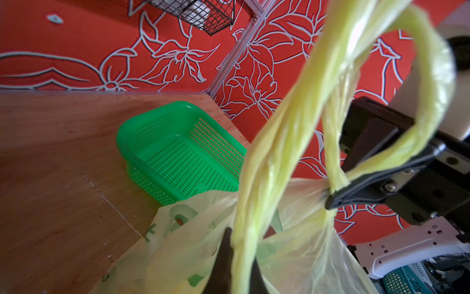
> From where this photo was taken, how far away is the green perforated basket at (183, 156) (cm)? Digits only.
45.3
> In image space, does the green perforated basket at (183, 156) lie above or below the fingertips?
above
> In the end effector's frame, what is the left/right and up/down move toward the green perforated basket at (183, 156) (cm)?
left: 14.9, down: 14.9
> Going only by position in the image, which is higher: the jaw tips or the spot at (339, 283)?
the jaw tips
